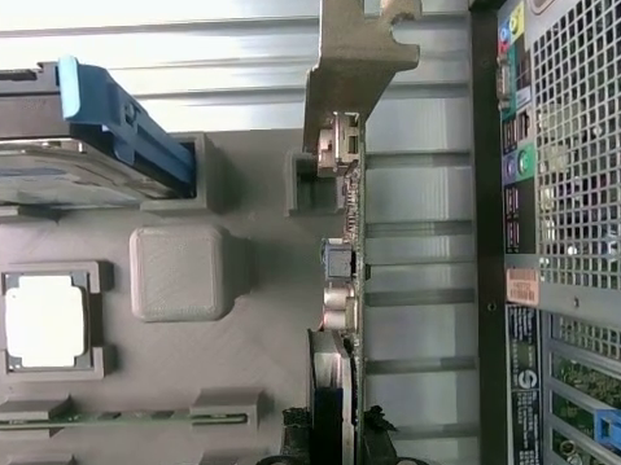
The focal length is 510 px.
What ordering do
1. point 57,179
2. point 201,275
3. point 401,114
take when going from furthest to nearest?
1. point 401,114
2. point 57,179
3. point 201,275

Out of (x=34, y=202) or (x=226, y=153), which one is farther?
(x=226, y=153)

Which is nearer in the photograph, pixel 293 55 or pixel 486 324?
pixel 486 324

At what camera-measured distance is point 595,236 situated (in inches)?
7.69

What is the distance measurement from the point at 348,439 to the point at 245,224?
179 millimetres

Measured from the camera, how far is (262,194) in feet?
0.965

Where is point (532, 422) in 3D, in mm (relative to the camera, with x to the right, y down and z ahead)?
(123, 106, 275)

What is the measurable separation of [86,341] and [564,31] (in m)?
0.277

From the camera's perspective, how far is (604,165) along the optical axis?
19.0 centimetres

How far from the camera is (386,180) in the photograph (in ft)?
0.985

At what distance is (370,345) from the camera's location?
29.6cm

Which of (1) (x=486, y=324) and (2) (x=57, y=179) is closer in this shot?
(2) (x=57, y=179)

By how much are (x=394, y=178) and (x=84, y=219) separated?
0.587 ft

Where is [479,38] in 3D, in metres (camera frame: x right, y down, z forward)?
(0.092, -0.105, 0.284)

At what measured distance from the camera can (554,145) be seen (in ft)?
0.747

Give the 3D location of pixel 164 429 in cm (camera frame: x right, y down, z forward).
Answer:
(-8.4, 11.3, 28.5)

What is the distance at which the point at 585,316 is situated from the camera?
0.656ft

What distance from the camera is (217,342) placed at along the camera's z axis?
0.291 m

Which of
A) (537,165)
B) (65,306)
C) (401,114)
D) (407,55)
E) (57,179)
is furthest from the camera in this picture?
(401,114)

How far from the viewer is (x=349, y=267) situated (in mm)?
148

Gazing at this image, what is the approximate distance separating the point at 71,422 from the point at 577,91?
0.287 meters

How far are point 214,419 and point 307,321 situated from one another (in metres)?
0.074

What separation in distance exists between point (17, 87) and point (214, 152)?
0.448 ft
